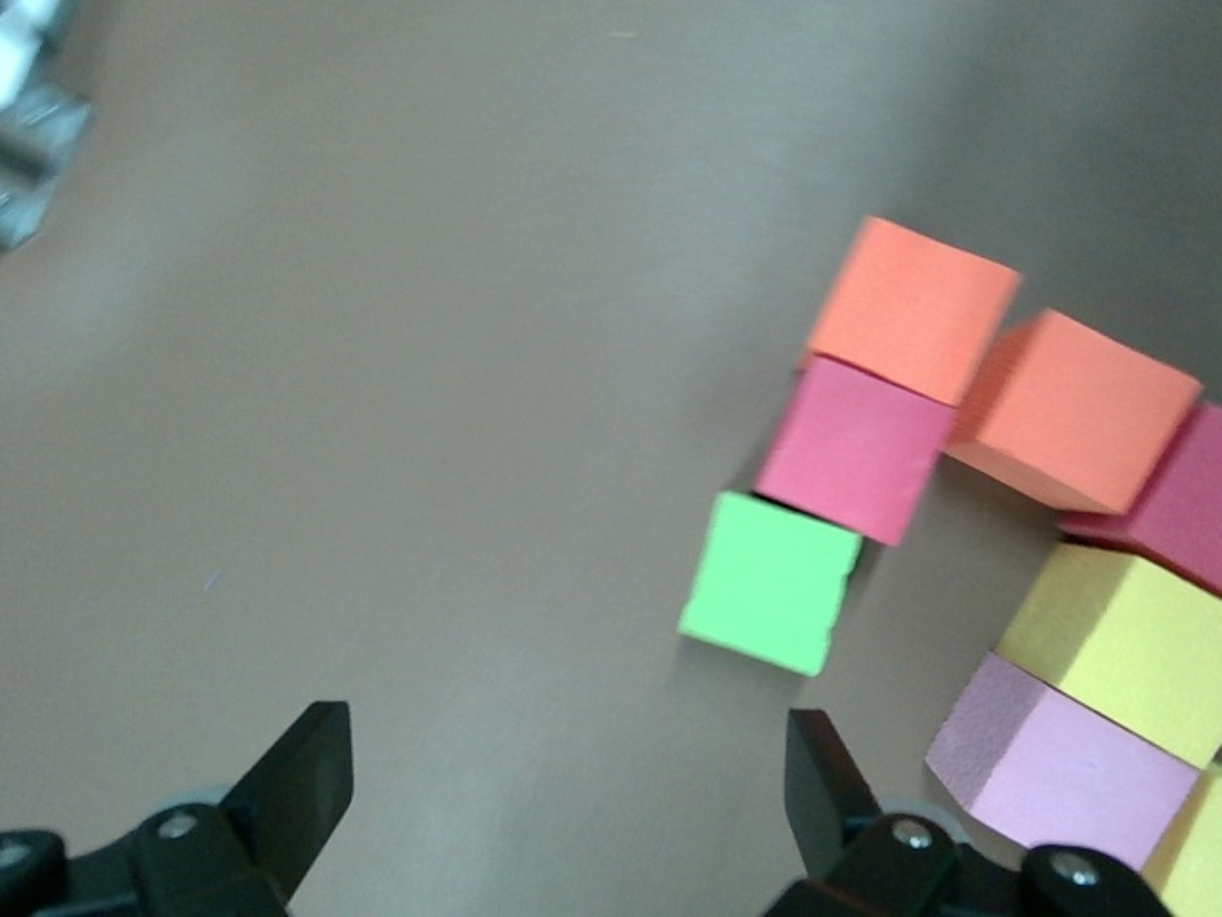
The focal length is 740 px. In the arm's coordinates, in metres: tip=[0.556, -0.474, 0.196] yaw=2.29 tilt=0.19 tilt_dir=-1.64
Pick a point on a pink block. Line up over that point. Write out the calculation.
Pink block: at (860, 440)
Going straight down, the gripper lands at: (654, 612)
Error right in the image: about 0.091 m
Error up in the image: about 0.077 m
Image right, in the arm's axes = (cos(yaw), sin(yaw)) = (cos(2.29), sin(2.29)) = (-0.659, 0.752)
Image up, in the arm's axes = (-sin(yaw), cos(yaw)) = (-0.752, -0.659)
Move = error right * image right + error up * image up = 0.091 * (-0.659, 0.752) + 0.077 * (-0.752, -0.659) = (-0.118, 0.018) m
Target = tip + move = (0.556, -0.474) + (-0.118, 0.018) = (0.438, -0.456) m
Distance to move = sqrt((-0.118)^2 + 0.018^2) = 0.119 m
Lined up to begin with (within 0.02 m)? 0.119 >= 0.02, so no
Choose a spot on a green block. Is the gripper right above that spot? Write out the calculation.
Green block: at (766, 600)
Going straight down, the gripper lands at: (654, 612)
Error right in the image: about 0.052 m
Error up in the image: about 0.013 m
Image right, in the arm's axes = (cos(yaw), sin(yaw)) = (cos(2.29), sin(2.29)) = (-0.659, 0.752)
Image up, in the arm's axes = (-sin(yaw), cos(yaw)) = (-0.752, -0.659)
Move = error right * image right + error up * image up = 0.052 * (-0.659, 0.752) + 0.013 * (-0.752, -0.659) = (-0.044, 0.031) m
Target = tip + move = (0.556, -0.474) + (-0.044, 0.031) = (0.512, -0.443) m
Distance to move = sqrt((-0.044)^2 + 0.031^2) = 0.054 m
Lined up (within 0.02 m)? 0.054 >= 0.02, so no
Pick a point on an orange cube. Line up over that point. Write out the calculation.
Orange cube: at (913, 306)
Going straight down, the gripper lands at: (654, 612)
Error right in the image: about 0.115 m
Error up in the image: about 0.131 m
Image right, in the arm's axes = (cos(yaw), sin(yaw)) = (cos(2.29), sin(2.29)) = (-0.659, 0.752)
Image up, in the arm's axes = (-sin(yaw), cos(yaw)) = (-0.752, -0.659)
Move = error right * image right + error up * image up = 0.115 * (-0.659, 0.752) + 0.131 * (-0.752, -0.659) = (-0.174, 0.000) m
Target = tip + move = (0.556, -0.474) + (-0.174, 0.000) = (0.382, -0.474) m
Distance to move = sqrt((-0.174)^2 + 0.000^2) = 0.174 m
Lined up to begin with (within 0.02 m)? 0.174 >= 0.02, so no
